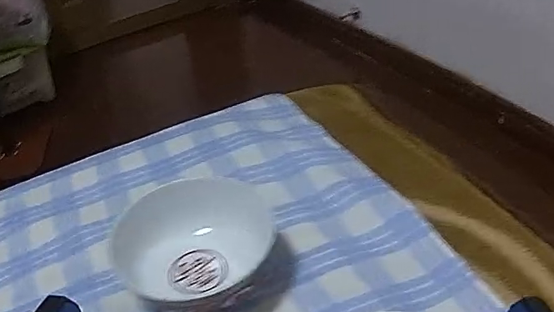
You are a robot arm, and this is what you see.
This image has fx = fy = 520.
What's the actual width across the small white dish @ (192, 243), in mm? Answer in JSON.
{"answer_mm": 115}
Where along the depth axis is the small white dish @ (192, 243), counting from the camera, in mm? Answer in JSON.
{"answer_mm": 383}
